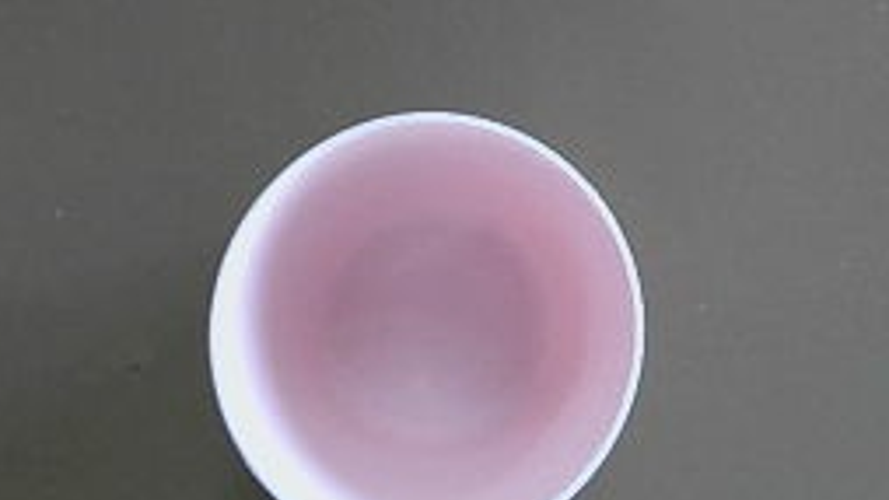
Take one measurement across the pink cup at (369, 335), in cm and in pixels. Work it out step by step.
Physical span ~ 7.8 cm
Endpoints: (211, 335), (642, 335)
Apparent span = 642 - 211 = 431 px
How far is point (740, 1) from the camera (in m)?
0.38
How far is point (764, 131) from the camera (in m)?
0.38
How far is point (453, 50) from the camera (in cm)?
37.8
